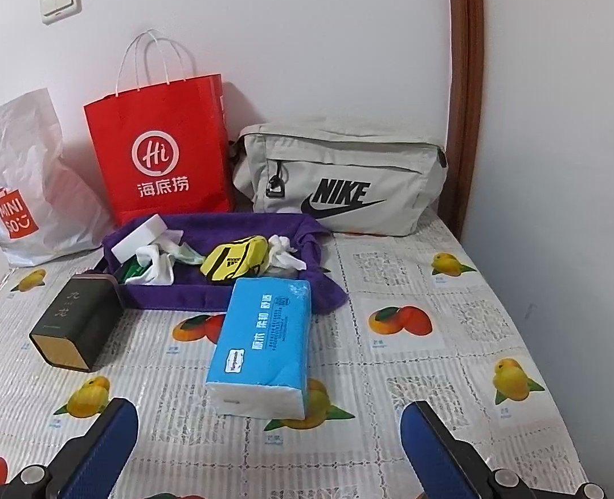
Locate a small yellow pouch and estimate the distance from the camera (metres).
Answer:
(236, 259), 0.491 metres

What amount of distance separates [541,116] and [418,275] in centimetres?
37.4

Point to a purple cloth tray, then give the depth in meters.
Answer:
(171, 296), 0.438 meters

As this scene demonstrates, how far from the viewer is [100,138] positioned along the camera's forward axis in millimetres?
525

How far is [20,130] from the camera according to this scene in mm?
413

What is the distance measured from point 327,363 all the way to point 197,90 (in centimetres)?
46.4

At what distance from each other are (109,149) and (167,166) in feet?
0.38

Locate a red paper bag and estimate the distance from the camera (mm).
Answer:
(162, 153), 561 mm

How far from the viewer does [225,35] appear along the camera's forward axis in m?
0.58

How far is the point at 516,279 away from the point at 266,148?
533mm

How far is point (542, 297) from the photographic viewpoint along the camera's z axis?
0.53 m

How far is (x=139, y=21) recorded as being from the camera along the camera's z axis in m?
0.52

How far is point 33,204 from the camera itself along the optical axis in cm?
46.7

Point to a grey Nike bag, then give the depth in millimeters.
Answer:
(339, 178), 575 millimeters

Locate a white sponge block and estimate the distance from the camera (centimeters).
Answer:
[138, 237], 48.8 centimeters

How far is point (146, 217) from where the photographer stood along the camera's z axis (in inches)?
23.92

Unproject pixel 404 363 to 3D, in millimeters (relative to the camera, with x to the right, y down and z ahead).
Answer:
(114, 126, 377)

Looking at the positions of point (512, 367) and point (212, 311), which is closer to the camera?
point (512, 367)

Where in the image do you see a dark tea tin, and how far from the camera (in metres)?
(77, 326), 0.337 metres

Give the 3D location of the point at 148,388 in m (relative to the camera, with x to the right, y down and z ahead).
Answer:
(-0.175, 0.151, 0.339)

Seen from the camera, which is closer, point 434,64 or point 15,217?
point 15,217

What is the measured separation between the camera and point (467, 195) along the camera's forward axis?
0.76 metres

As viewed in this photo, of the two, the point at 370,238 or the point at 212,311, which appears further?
the point at 370,238
